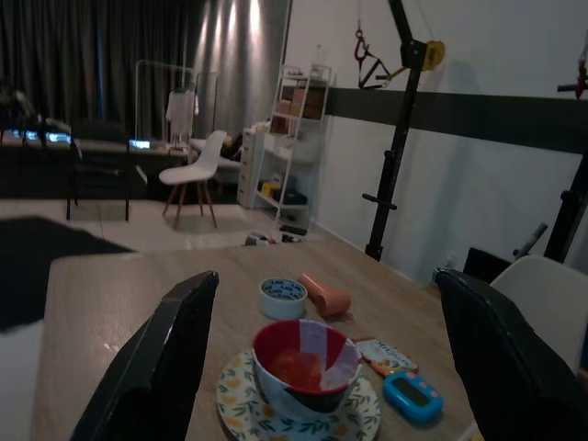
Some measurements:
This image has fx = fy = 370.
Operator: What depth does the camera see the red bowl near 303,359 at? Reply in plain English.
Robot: It's about 455 mm away.
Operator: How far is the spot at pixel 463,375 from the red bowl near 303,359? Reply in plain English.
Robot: Around 389 mm.
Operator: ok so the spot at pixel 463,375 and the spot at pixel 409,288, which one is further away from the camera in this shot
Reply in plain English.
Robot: That would be the spot at pixel 409,288.
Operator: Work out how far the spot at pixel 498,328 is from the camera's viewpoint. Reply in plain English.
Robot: The camera is 79 mm from the spot at pixel 498,328.
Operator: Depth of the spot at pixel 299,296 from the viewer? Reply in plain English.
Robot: The depth is 635 mm.
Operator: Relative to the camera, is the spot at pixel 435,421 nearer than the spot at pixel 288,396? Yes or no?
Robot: no
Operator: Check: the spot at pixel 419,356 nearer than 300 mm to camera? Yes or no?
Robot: no
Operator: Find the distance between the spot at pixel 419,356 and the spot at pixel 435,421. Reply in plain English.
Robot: About 126 mm apart.
